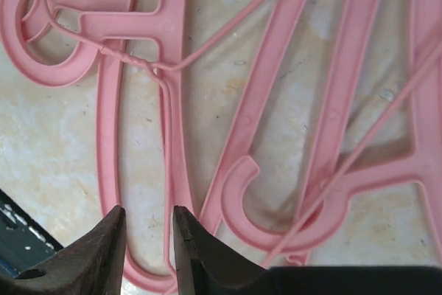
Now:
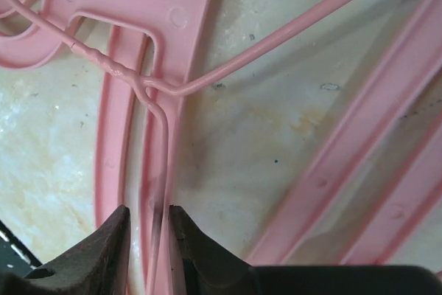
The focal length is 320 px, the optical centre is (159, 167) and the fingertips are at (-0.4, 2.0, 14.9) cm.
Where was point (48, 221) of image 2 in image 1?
[60, 198]
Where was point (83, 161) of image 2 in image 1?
[87, 142]
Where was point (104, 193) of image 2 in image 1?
[103, 165]
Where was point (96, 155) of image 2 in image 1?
[97, 135]
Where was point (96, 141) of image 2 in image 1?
[95, 124]
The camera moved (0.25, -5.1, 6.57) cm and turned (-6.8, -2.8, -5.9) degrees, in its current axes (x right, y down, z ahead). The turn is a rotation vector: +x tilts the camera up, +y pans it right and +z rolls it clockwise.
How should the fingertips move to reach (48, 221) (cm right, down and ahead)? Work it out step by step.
Match in image 1: (60, 198)
Lens distortion: small
Without the rotation = (60, 198) rotated by (6.8, 2.8, 5.9) degrees = (76, 150)
Shift in y = 150 − 221 = -71 px
Pixels from centre = 150 − 167 = -17 px
Depth = (focal length × move down − pixels from centre × move ahead) ÷ shift = (320 × (-5.1) − (-17) × 6.57) ÷ (-71) = (-1632 − (-111.69)) ÷ (-71) = -1520.31 ÷ (-71) = 21.4 cm
Right of the camera = (x − centre x) × depth ÷ focal length = (48 − 159) × 21.4 ÷ 320 = -7.4 cm
Down from the camera = (y − centre y) × depth ÷ focal length = (221 − 167) × 21.4 ÷ 320 = 3.6 cm
Offset = (right, down, depth) − fingertips = (-7.4, 3.6, 21.4) − (-0.4, 2.0, 14.9) = (-7.0, 1.6, 6.5) cm
Between the fingers? no
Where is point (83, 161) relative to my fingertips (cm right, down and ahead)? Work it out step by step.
Match in image 1: (87, 142)
Lens distortion: small
Without the rotation = (87, 142) rotated by (6.8, 2.8, 5.9) degrees = (107, 97)
Shift in y = 97 − 161 = -64 px
Pixels from centre = 97 − 167 = -70 px
Depth = (focal length × move down − pixels from centre × move ahead) ÷ shift = (320 × (-5.1) − (-70) × 6.57) ÷ (-64) = (-1632 − (-459.9)) ÷ (-64) = -1172.1 ÷ (-64) = 18.3 cm
Right of the camera = (x − centre x) × depth ÷ focal length = (83 − 159) × 18.3 ÷ 320 = -4.3 cm
Down from the camera = (y − centre y) × depth ÷ focal length = (161 − 167) × 18.3 ÷ 320 = -0.3 cm
Offset = (right, down, depth) − fingertips = (-4.3, -0.3, 18.3) − (-0.4, 2.0, 14.9) = (-3.9, -2.3, 3.4) cm
Between the fingers? no
